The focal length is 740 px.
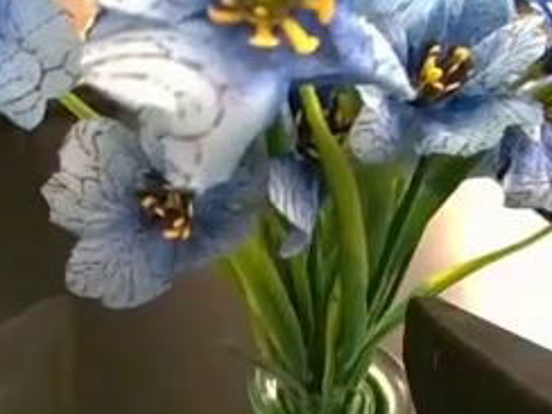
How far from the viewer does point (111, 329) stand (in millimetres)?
414

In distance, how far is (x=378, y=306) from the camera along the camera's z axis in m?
0.176

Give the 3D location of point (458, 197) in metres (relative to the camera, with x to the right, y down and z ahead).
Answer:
(0.140, -0.007, 0.595)

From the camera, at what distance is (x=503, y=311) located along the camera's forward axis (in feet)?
1.584

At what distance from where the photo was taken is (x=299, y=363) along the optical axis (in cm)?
18.2

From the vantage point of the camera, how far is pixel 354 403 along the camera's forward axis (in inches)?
8.05

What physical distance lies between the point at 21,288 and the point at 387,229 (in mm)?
326

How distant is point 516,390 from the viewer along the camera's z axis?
0.081m

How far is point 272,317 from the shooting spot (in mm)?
170

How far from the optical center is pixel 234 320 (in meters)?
0.436

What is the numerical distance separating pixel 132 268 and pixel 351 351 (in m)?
0.087

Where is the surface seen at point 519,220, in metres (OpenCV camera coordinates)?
(0.180, 0.010, 0.577)

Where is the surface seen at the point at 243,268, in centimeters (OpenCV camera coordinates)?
(-0.7, 1.3, 15.7)

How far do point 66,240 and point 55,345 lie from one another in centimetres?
39.8

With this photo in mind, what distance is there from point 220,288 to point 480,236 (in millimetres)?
206

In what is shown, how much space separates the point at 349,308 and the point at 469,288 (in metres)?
0.350

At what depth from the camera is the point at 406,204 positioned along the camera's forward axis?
0.504 ft
